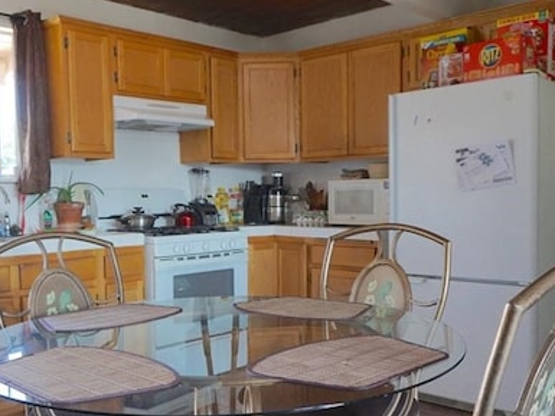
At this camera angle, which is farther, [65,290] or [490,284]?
[490,284]

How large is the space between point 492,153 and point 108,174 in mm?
2275

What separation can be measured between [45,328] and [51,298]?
41 centimetres

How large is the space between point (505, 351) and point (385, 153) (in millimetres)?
3107

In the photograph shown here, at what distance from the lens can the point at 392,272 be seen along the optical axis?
2.35 m

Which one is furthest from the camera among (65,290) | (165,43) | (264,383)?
(165,43)

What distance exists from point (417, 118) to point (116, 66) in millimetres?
1763

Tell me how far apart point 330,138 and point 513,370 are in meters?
1.92

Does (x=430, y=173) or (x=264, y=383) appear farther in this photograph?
(x=430, y=173)

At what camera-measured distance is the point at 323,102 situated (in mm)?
4309

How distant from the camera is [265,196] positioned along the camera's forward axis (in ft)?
15.3

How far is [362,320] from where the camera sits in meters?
1.92

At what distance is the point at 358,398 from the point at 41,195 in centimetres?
279

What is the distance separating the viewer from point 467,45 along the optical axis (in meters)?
3.54

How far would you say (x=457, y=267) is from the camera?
3.20 metres

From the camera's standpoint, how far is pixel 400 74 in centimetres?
393

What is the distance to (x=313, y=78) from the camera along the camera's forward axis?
14.3 feet

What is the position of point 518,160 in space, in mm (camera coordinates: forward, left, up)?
(3023, -1119, 219)

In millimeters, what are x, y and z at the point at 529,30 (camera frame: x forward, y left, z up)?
(3261, -1251, 883)

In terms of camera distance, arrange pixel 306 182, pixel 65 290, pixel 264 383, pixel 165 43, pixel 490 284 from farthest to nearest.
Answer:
1. pixel 306 182
2. pixel 165 43
3. pixel 490 284
4. pixel 65 290
5. pixel 264 383

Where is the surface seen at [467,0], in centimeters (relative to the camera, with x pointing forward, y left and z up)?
(402, -117, 129)

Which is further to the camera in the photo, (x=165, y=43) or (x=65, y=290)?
(x=165, y=43)

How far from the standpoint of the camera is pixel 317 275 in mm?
4038
